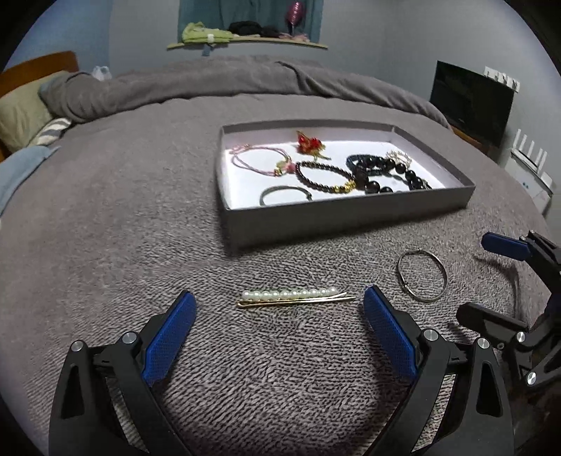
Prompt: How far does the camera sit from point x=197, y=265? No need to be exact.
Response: Roughly 14 centimeters.

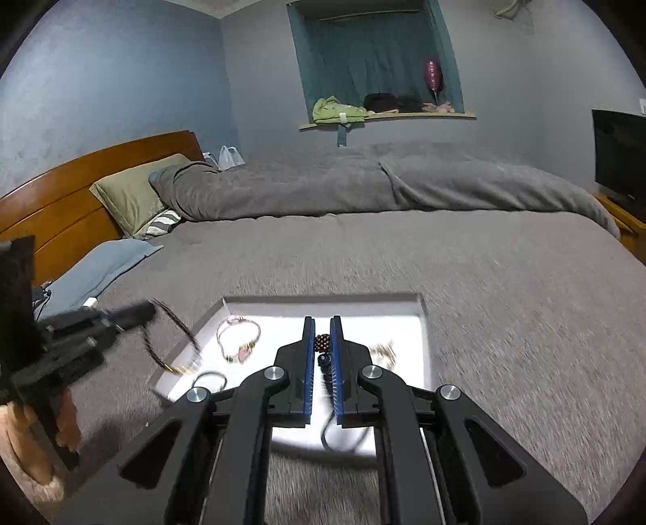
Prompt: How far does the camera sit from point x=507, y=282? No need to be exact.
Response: Roughly 30 centimeters.

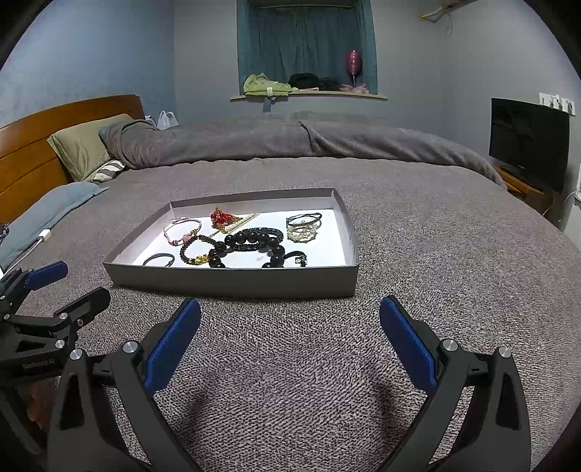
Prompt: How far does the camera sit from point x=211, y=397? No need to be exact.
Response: Roughly 11 centimeters.

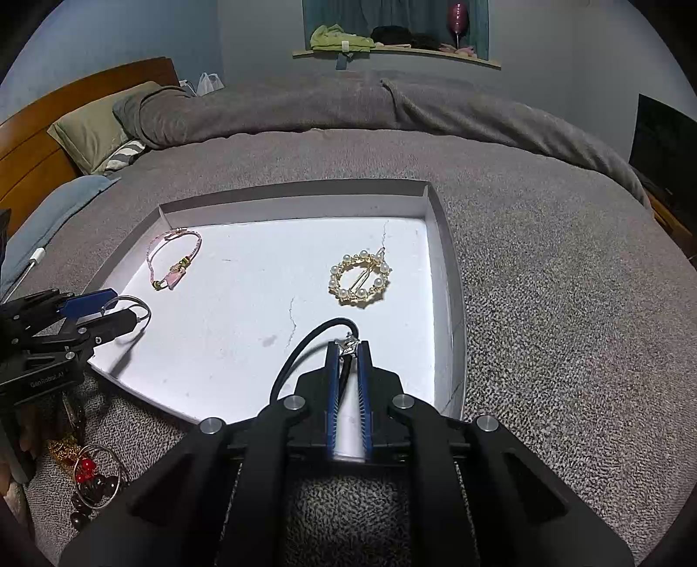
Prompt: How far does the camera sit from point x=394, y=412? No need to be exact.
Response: Roughly 7 centimeters.

